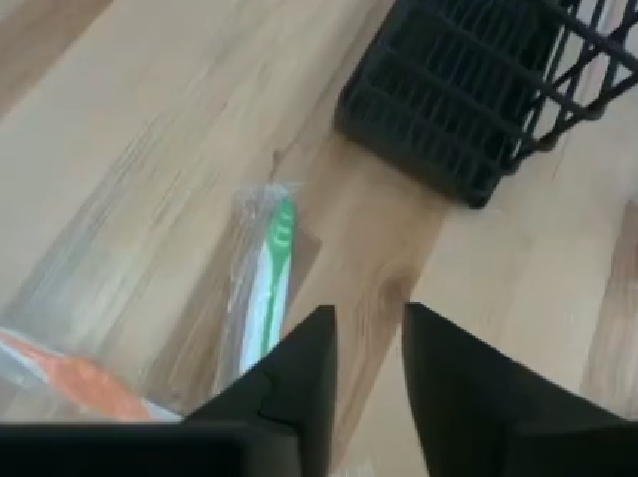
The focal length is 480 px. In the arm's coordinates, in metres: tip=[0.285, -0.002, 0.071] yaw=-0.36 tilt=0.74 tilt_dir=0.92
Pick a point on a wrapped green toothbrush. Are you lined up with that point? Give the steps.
Wrapped green toothbrush: at (267, 270)
Where the gripper would land if lowered straight down: (304, 359)
Error right in the image ~ -0.016 m
Error up in the image ~ 0.032 m
Image right, in the arm's axes = (cos(yaw), sin(yaw)) = (cos(-0.36), sin(-0.36)) = (0.936, -0.352)
Image up, in the arm's axes = (-sin(yaw), cos(yaw)) = (0.352, 0.936)
Move = error right * image right + error up * image up = -0.016 * (0.936, -0.352) + 0.032 * (0.352, 0.936) = (-0.004, 0.036) m
New position = tip + move = (0.285, -0.002) + (-0.004, 0.036) = (0.281, 0.034) m
Length of the move = sqrt((-0.004)**2 + 0.036**2) = 0.036 m
Lined up (within 0.02 m)? 0.036 >= 0.02, so no
